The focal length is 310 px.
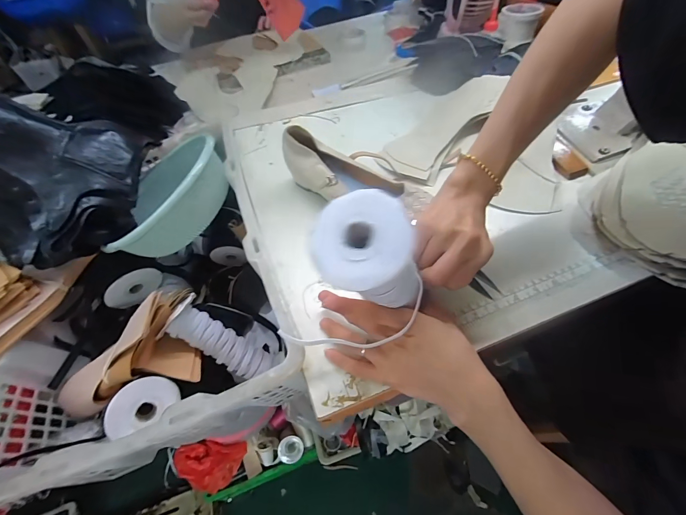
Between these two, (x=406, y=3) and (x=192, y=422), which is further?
(x=406, y=3)

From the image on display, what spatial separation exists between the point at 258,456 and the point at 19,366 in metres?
0.63

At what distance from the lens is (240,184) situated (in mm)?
431

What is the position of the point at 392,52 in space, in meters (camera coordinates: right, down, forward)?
(0.154, -0.638, 0.968)

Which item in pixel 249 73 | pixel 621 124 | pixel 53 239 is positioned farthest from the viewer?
pixel 249 73

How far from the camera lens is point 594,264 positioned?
347 mm

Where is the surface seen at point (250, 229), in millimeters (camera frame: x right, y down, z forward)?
(-113, -34, 380)

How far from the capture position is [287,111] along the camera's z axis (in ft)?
1.90

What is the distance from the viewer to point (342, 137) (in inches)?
21.03

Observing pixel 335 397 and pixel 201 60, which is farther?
pixel 201 60

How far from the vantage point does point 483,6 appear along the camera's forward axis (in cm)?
82.4

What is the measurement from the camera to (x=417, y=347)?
264 millimetres

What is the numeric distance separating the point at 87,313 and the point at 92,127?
257 millimetres

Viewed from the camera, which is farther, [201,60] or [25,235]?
[201,60]

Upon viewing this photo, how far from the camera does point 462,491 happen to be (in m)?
0.84

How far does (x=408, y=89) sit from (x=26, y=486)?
0.74 meters

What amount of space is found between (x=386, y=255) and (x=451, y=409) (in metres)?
0.16

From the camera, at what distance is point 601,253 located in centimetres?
35.5

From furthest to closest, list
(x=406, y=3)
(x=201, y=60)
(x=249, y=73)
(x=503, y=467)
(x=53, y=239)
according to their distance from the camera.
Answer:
(x=406, y=3) → (x=201, y=60) → (x=249, y=73) → (x=53, y=239) → (x=503, y=467)

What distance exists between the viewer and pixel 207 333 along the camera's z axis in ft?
1.23

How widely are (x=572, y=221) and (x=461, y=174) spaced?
192mm

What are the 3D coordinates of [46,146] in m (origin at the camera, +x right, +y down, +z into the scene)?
(-0.363, -0.135, 0.381)

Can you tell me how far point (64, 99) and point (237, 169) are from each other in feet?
1.74
